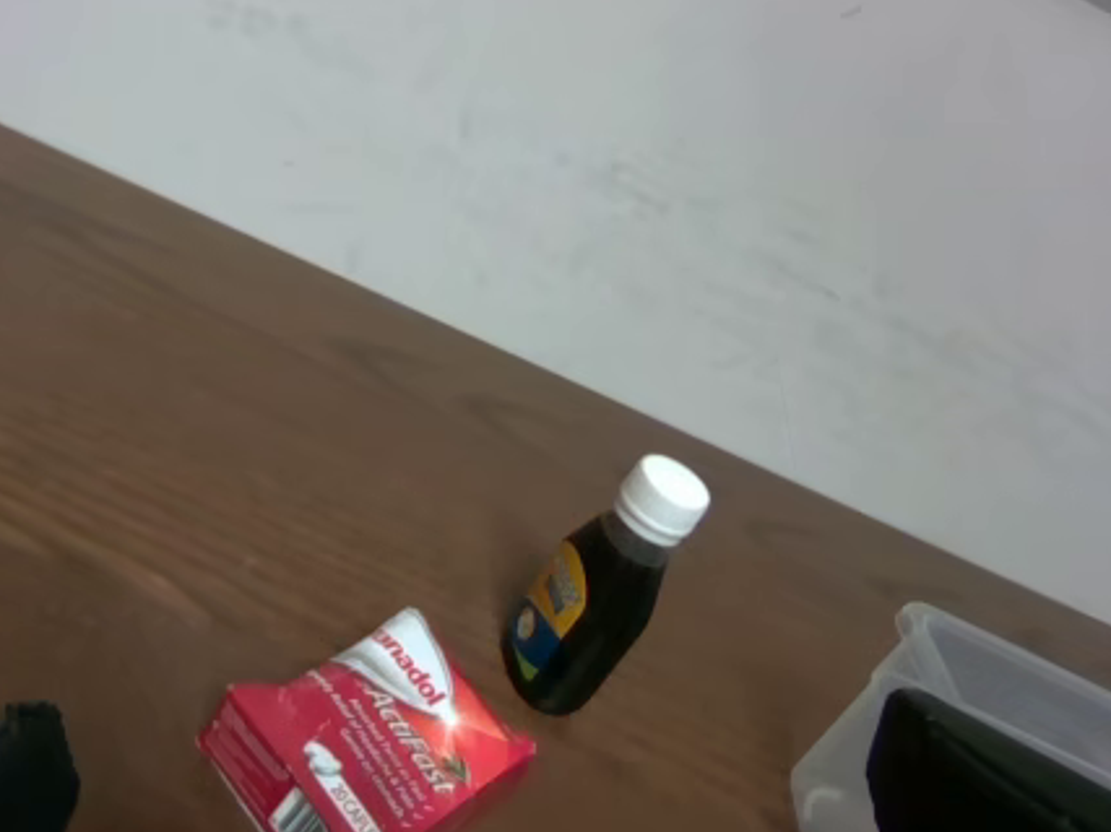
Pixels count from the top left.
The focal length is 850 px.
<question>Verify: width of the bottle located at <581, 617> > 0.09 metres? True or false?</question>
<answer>False.</answer>
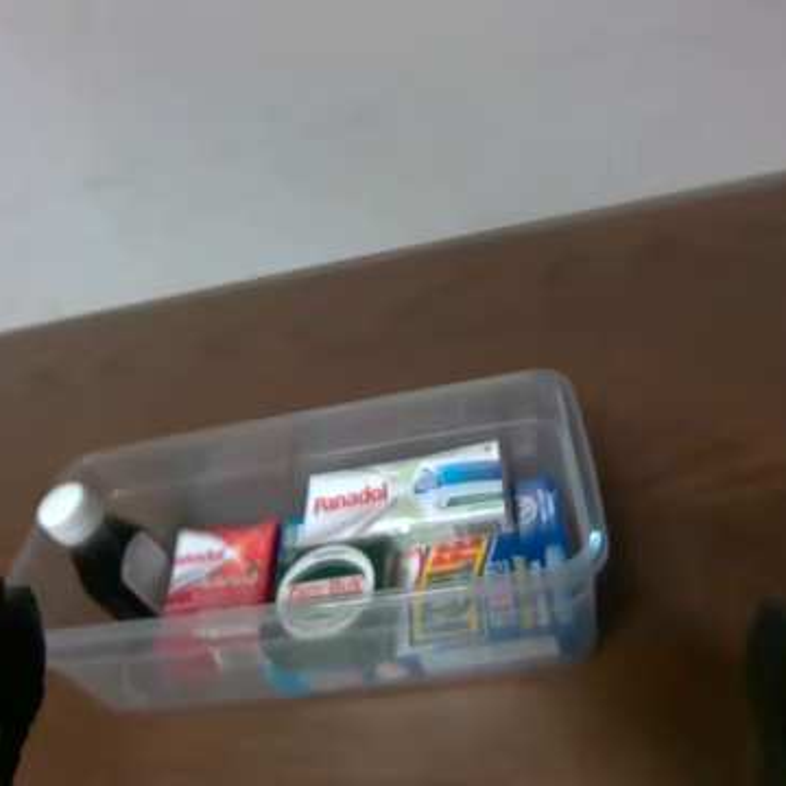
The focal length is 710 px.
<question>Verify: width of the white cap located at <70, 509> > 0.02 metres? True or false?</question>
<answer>True.</answer>
